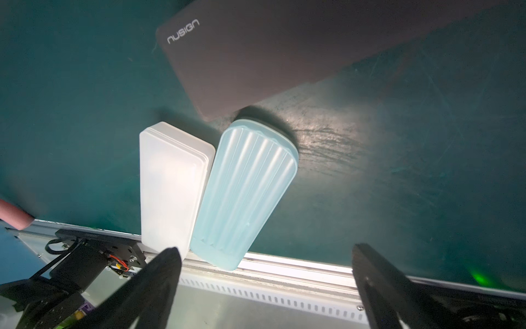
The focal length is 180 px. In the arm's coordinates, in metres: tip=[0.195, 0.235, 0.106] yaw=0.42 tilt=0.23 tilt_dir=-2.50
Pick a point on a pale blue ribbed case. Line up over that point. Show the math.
Pale blue ribbed case: at (254, 167)
Where the gripper would land: (284, 171)
Error right in the picture ≈ -0.028 m
Error up in the picture ≈ -0.001 m
Picture right, in the arm's axes = (cos(yaw), sin(yaw)) = (cos(0.42), sin(0.42)) = (0.913, 0.408)
Picture up, in the arm's axes = (-sin(yaw), cos(yaw)) = (-0.408, 0.913)
Move = error right × picture right + error up × picture up = -0.028 × (0.913, 0.408) + (-0.001) × (-0.408, 0.913) = (-0.025, -0.012) m
Goal = tip + move = (0.195, 0.235) + (-0.025, -0.012) = (0.170, 0.223) m
Length of the move = √((-0.025)² + (-0.012)²) = 0.028 m
Already lined up (within 0.02 m)? 0.028 ≥ 0.02, so no
